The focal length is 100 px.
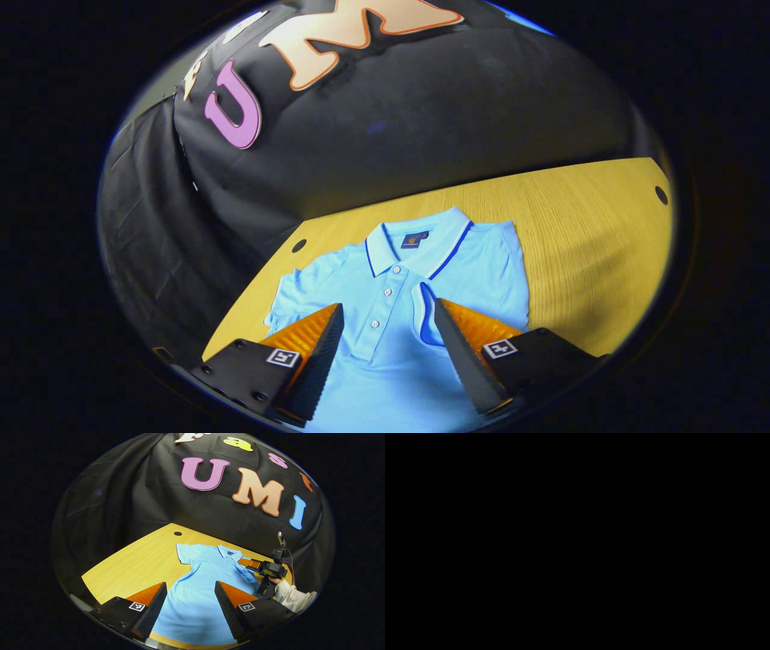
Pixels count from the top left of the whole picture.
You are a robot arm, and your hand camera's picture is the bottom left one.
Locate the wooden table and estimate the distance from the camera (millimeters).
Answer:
(135, 568), 304 millimeters

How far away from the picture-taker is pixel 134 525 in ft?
2.473

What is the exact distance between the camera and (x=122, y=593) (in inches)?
7.82

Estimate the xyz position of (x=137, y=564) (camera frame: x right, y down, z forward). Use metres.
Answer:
(-0.215, 0.093, 0.323)

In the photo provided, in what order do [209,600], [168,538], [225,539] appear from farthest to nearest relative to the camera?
[225,539] → [168,538] → [209,600]

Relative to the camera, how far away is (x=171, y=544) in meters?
0.494

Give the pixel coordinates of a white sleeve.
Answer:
[289, 596]

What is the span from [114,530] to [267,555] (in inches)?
47.21

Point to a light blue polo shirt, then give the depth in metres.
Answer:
[207,583], 0.312 metres

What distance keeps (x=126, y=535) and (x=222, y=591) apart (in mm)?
901

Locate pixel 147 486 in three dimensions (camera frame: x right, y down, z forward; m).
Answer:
(-0.353, -0.504, 0.566)

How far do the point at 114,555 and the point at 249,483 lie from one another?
32.45 inches

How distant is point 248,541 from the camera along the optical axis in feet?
1.893

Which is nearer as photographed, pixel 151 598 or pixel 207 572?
pixel 151 598

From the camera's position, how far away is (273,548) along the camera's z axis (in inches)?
19.87

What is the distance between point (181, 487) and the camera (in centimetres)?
54.0

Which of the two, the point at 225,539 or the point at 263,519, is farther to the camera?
the point at 225,539

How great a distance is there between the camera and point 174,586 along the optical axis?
0.921 feet

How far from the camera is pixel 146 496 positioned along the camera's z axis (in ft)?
1.982

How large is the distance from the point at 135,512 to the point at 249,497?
0.869 metres
